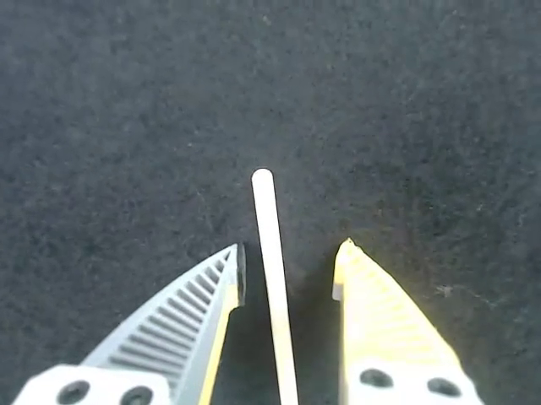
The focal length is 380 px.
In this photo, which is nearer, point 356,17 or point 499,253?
point 356,17

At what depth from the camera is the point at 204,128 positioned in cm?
10.5

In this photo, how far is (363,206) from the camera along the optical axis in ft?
0.374

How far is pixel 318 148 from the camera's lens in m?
0.108

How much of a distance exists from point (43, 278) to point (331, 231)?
90mm

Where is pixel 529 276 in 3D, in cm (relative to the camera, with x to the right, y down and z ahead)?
(8.6, 2.5, 12.3)

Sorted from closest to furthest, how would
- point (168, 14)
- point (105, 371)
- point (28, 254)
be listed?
point (105, 371) < point (168, 14) < point (28, 254)

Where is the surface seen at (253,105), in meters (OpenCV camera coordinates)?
(-0.002, -0.025, 0.103)

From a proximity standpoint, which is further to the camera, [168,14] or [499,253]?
[499,253]

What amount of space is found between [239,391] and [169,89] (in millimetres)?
103

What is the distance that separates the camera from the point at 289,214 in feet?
0.376

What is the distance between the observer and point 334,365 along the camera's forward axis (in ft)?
0.430

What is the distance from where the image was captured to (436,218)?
0.380ft

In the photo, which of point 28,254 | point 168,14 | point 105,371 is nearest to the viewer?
point 105,371

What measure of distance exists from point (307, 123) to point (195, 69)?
0.033 m

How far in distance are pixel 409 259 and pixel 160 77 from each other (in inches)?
3.56

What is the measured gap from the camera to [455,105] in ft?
0.345

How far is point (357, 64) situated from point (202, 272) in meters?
0.069

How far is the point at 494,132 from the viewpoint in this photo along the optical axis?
108 mm

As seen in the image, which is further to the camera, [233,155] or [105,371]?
[233,155]

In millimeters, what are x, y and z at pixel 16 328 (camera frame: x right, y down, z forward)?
(-79, 42, 124)

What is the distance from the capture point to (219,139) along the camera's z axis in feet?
0.348
